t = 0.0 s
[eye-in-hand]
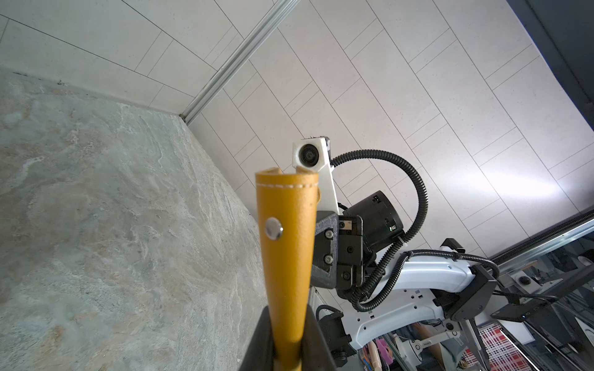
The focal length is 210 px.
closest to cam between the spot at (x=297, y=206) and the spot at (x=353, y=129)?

spot at (x=297, y=206)

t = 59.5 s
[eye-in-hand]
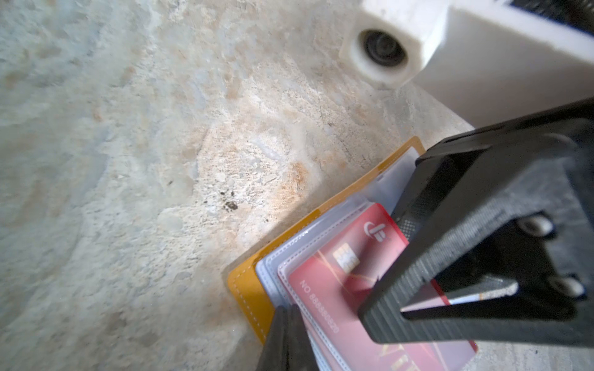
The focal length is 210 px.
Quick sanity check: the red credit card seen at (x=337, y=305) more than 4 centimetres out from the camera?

yes

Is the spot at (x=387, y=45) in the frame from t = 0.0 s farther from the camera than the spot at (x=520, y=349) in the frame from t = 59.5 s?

yes

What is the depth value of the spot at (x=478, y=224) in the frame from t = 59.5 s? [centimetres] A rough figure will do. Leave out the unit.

7

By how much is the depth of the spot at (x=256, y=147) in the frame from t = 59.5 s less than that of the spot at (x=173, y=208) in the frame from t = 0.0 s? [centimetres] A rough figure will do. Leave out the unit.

35

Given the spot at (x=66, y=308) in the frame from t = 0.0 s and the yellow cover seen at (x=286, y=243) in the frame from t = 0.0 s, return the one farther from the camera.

spot at (x=66, y=308) in the frame from t = 0.0 s

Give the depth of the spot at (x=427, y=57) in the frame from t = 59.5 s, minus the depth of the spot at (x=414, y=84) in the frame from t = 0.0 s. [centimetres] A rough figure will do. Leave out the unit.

-56

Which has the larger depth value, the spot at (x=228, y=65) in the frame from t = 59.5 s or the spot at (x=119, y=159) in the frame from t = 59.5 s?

spot at (x=228, y=65) in the frame from t = 59.5 s

